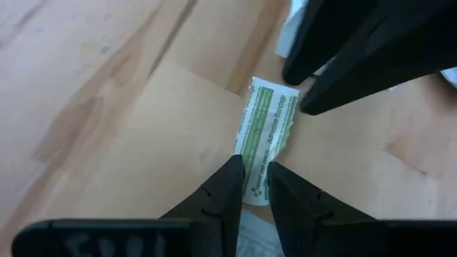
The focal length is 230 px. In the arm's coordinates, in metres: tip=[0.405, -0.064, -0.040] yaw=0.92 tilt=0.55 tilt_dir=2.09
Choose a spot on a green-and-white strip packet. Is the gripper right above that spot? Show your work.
Green-and-white strip packet: pixel (265, 135)
Spot straight below the gripper: (251, 170)
Gap right in the image ≈ 0.006 m
Gap up in the image ≈ 0.016 m
Image right, in the arm's axes = (cos(yaw), sin(yaw)) = (cos(0.92), sin(0.92)) = (0.606, 0.796)
Image up, in the arm's axes = (-sin(yaw), cos(yaw)) = (-0.796, 0.606)
Move = gap right × image right + gap up × image up = 0.006 × (0.606, 0.796) + 0.016 × (-0.796, 0.606) = (-0.009, 0.014) m
Target = tip + move = (0.405, -0.064) + (-0.009, 0.014) = (0.396, -0.050) m
Distance to move = √((-0.009)² + 0.014²) = 0.017 m
Lined up (within 0.02 m)? 0.017 < 0.02, so yes
